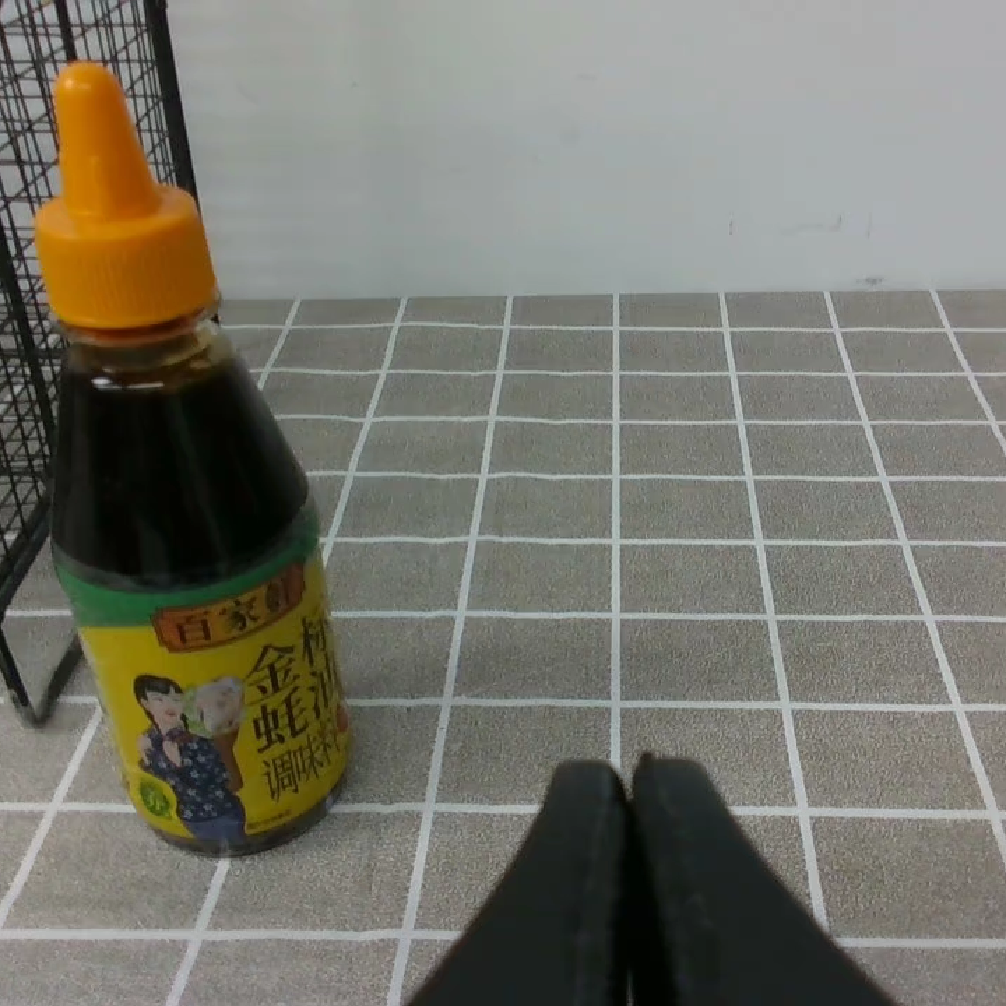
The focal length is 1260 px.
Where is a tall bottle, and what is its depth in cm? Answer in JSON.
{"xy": [185, 519], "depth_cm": 26.1}
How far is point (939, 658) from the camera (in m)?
0.372
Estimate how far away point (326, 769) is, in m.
0.322
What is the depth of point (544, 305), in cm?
58.1
